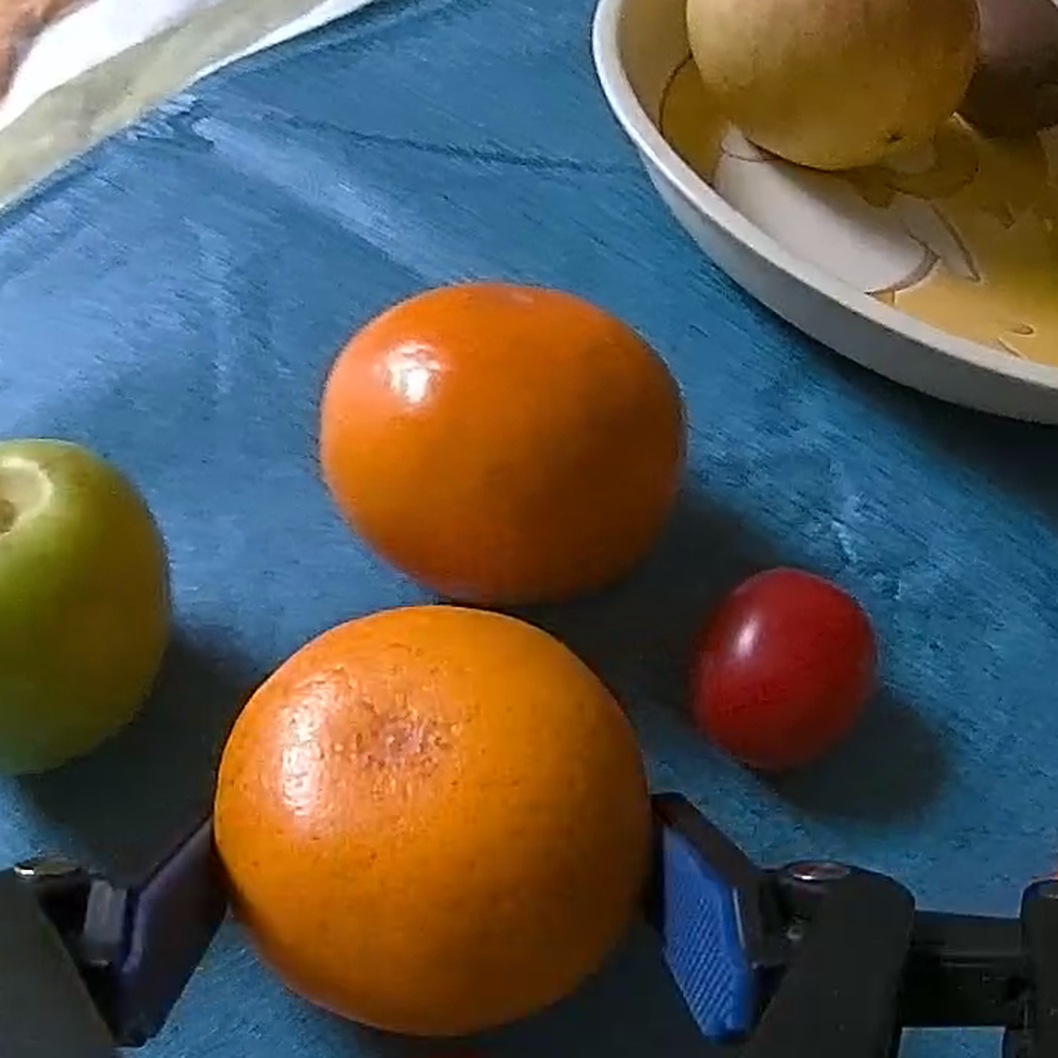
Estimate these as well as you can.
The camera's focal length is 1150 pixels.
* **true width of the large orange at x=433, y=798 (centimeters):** 5.1
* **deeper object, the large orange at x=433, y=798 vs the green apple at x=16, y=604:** green apple
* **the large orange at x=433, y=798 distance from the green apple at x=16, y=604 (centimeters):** 7.1
